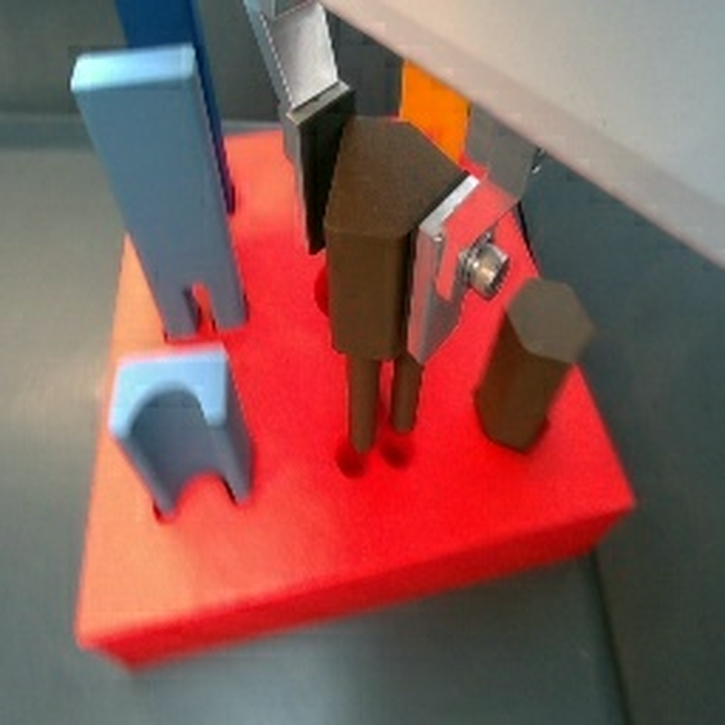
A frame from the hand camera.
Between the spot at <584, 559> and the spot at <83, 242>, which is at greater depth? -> The spot at <83, 242>
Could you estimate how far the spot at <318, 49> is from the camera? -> 13.1 cm
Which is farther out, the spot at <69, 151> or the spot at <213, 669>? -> The spot at <69, 151>
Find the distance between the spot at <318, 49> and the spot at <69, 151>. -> 34.2 cm
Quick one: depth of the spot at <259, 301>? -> 23.6 cm
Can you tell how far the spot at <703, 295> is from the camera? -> 22.1 cm
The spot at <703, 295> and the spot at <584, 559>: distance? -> 11.7 cm
